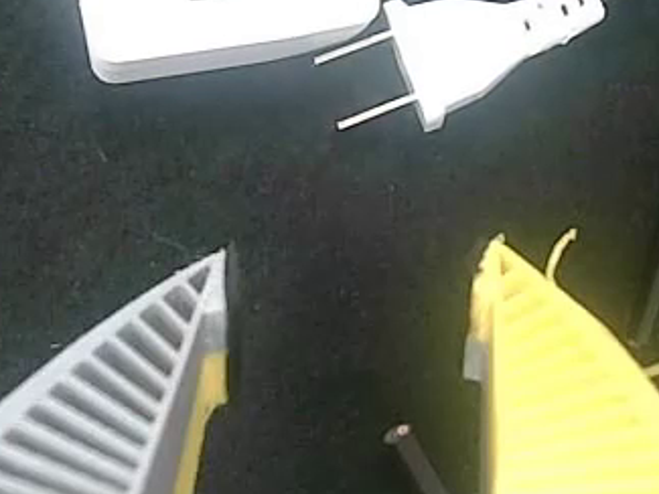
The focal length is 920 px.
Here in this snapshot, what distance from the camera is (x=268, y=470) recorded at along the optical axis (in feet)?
0.550

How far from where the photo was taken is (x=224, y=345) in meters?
0.129

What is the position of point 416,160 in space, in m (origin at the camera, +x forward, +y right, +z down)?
(0.173, 0.016, -0.016)

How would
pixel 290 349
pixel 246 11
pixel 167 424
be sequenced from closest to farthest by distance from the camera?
pixel 167 424 → pixel 246 11 → pixel 290 349

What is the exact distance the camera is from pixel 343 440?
0.559 ft

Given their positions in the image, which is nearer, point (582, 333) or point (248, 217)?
point (582, 333)

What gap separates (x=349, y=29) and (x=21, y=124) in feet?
0.195

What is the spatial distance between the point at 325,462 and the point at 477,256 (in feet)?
0.153

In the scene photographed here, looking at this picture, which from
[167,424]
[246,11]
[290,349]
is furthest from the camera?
[290,349]

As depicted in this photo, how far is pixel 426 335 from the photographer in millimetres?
173

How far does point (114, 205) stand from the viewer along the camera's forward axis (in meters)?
0.163

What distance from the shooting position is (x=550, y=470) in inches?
3.78

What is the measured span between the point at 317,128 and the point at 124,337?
65mm

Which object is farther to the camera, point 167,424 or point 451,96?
point 451,96

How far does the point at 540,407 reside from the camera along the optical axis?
0.105m

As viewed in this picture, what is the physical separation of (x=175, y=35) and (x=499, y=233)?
7.2cm

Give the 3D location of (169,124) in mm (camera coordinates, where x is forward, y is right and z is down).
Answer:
(165, -29, -22)

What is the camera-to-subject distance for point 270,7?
0.487ft

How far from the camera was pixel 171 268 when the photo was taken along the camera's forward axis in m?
0.164

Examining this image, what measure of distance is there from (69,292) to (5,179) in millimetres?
22

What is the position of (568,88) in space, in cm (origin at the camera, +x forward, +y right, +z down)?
(18.0, 4.7, -3.1)

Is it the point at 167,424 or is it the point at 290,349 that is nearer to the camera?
the point at 167,424

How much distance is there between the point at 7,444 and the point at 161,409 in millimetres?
16
